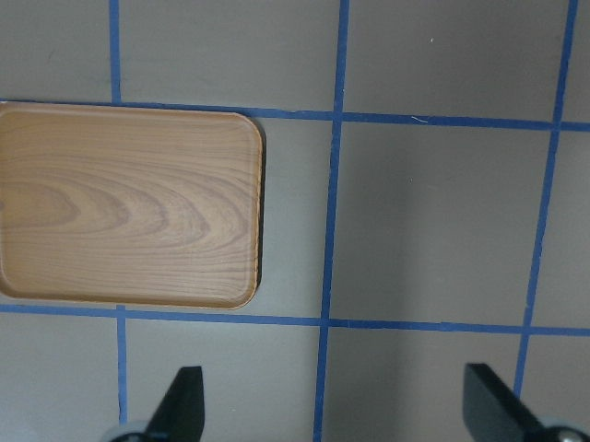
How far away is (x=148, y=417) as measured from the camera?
53.5cm

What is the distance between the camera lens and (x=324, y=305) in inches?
20.07

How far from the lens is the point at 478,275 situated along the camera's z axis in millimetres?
503

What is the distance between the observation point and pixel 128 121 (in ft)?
1.555

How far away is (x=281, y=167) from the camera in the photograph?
1.586ft

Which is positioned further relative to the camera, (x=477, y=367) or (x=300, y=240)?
(x=300, y=240)

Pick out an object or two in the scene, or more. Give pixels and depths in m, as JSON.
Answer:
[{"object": "tray", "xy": [130, 203], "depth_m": 0.489}]

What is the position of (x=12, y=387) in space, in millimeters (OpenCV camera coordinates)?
(-354, 205, 528)

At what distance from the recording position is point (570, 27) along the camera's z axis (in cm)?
45.8

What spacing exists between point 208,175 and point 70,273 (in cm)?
20.3

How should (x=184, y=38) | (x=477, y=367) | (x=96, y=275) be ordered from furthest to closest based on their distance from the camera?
(x=96, y=275), (x=184, y=38), (x=477, y=367)

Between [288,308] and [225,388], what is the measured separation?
0.425ft

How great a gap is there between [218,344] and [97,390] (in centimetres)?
16.4

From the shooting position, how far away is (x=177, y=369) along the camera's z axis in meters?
0.524

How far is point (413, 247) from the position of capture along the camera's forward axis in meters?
0.498

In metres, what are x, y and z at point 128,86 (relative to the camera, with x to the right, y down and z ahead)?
(-0.185, -0.150, 0.469)

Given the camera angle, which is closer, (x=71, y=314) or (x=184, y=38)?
(x=184, y=38)

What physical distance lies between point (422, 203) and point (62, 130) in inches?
16.27
